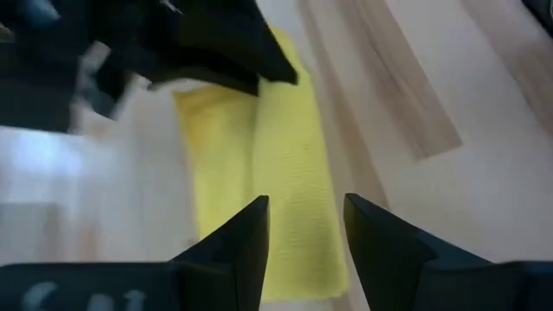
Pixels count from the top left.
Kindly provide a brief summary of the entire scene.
A yellow, fabric-like item with a fold in it is seen between dark mechanical parts, against a pale, wood-patterned surface. Two black gripper fingers extend from the bottom edge, and another black mechanical part reaches in from the upper left, touching or overlapping the top of the item.
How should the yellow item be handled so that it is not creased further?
Grip it gently and smooth it flat.
Between pixel (17, 238) and the point at (285, 173), how far is it?
Approximately 330 mm.
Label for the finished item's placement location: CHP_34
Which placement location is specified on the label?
CHP_34
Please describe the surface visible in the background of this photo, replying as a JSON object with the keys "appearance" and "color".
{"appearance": "wood-like planks or strips", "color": "pale with light brown strips"}
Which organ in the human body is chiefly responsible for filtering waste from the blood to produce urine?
The kidney
